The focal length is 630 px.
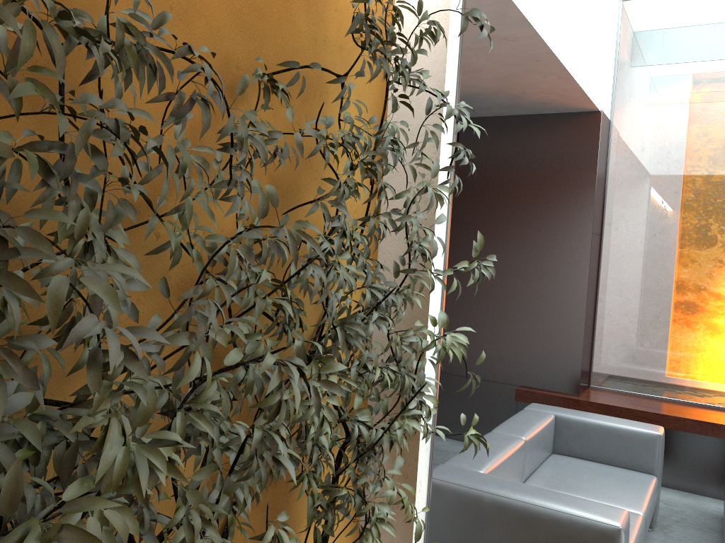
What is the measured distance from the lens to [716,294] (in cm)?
520

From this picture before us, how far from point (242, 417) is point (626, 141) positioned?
4.78 meters

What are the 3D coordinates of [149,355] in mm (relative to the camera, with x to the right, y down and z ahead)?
(-437, 172, 1286)

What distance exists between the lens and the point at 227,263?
59.3 inches

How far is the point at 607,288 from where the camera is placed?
5633mm

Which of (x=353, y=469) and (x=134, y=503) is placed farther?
(x=353, y=469)

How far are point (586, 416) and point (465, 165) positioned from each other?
8.28 ft

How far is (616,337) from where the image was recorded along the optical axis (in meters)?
5.59

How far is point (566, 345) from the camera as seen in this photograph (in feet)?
17.5

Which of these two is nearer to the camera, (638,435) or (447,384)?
(638,435)

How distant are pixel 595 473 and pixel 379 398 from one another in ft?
7.42

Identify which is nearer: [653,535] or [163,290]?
[163,290]

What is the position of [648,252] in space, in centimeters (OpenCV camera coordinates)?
(249, -16, 546)

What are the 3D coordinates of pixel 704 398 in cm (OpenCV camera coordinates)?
(286, 106, 524)

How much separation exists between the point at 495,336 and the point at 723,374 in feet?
6.08

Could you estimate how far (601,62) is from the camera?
5100 mm

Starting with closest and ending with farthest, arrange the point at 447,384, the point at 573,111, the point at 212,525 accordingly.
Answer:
1. the point at 212,525
2. the point at 573,111
3. the point at 447,384

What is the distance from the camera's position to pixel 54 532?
0.82 m

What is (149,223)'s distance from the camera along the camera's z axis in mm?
1387

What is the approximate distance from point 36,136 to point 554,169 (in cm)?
474

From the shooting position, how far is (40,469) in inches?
43.5

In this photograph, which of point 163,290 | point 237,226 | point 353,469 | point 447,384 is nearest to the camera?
point 163,290

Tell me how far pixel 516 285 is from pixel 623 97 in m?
1.91
